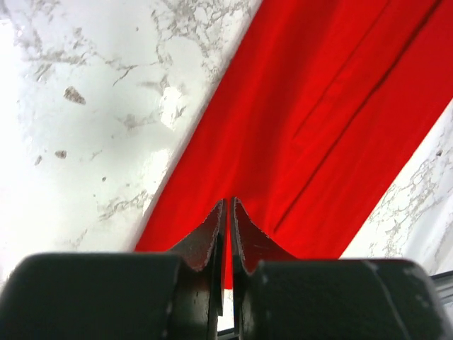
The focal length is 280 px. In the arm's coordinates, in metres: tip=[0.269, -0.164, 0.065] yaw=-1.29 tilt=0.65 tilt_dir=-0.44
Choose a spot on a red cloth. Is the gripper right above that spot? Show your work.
Red cloth: at (334, 88)
Where the gripper would land: (193, 171)
Offset right in the picture: about 0.119 m
Offset up in the picture: about 0.049 m
Picture right, in the arm's axes = (cos(yaw), sin(yaw)) = (cos(-1.29), sin(-1.29)) = (0.277, -0.961)
Picture up, in the arm's axes = (-sin(yaw), cos(yaw)) = (0.961, 0.277)
Move = offset right * picture right + offset up * picture up = 0.119 * (0.277, -0.961) + 0.049 * (0.961, 0.277) = (0.080, -0.101) m
Target = tip + move = (0.269, -0.164) + (0.080, -0.101) = (0.349, -0.265) m
Length of the move = sqrt(0.080^2 + (-0.101)^2) = 0.129 m
Lined up (within 0.02 m)? 0.129 >= 0.02, so no
